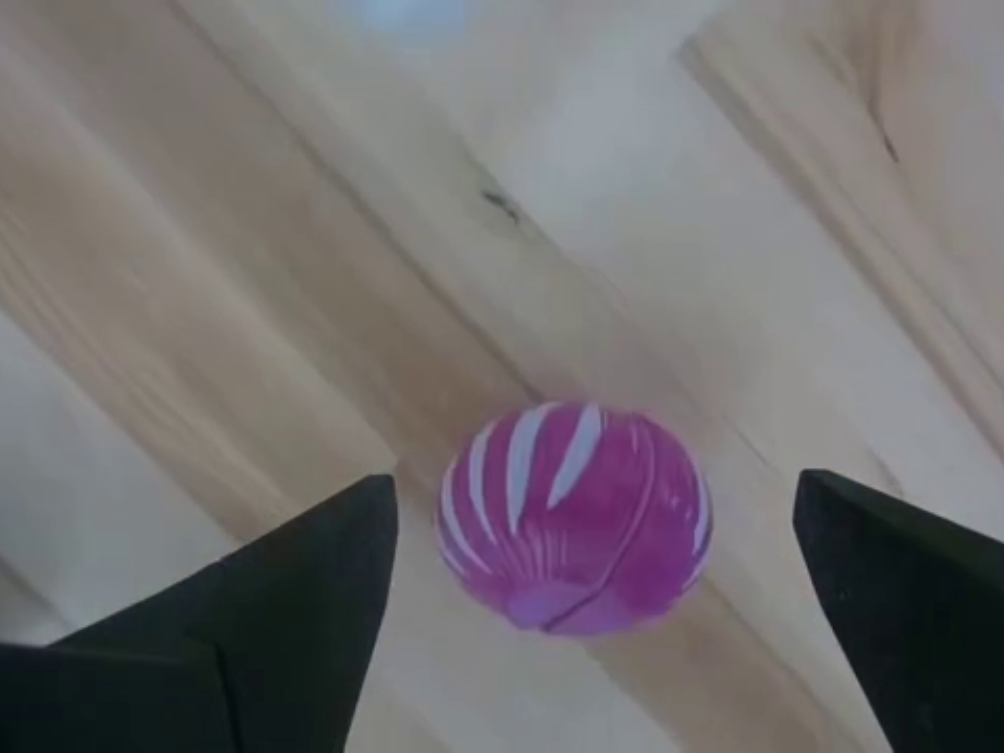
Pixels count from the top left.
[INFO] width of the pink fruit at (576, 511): 5 cm
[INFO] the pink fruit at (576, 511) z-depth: 12 cm
